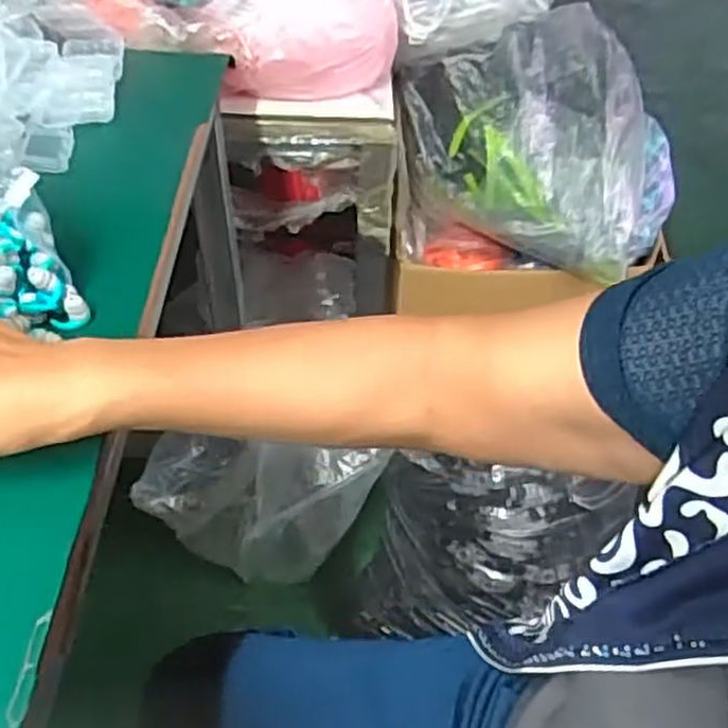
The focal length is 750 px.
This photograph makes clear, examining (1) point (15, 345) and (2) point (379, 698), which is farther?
(2) point (379, 698)

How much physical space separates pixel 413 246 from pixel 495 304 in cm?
14.1

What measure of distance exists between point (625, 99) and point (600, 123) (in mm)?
50

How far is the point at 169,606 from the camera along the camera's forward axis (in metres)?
1.06

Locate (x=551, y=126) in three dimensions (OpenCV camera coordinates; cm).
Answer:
(23.7, -29.5, 95.7)

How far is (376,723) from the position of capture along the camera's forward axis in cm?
49.4

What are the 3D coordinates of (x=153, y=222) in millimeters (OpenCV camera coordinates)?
(-210, -140, 775)

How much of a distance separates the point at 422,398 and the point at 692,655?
0.18 m

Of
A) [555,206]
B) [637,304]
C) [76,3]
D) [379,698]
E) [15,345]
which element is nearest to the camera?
[637,304]

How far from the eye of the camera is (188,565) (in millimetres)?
1113

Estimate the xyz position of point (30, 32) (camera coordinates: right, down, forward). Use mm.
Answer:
(-319, -316, 764)

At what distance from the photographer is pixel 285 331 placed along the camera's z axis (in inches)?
15.99

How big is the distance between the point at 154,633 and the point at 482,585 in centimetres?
46.6

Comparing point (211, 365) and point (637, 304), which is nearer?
point (637, 304)

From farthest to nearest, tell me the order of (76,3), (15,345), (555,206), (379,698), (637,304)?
(555,206)
(76,3)
(379,698)
(15,345)
(637,304)

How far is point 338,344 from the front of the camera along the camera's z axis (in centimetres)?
40.1

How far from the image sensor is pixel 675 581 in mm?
277

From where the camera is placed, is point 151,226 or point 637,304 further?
point 151,226

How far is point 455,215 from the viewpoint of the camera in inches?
41.78

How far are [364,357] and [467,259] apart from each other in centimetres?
68.7

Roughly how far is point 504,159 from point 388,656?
0.66 meters

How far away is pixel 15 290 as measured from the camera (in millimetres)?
478

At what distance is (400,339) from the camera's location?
0.40m
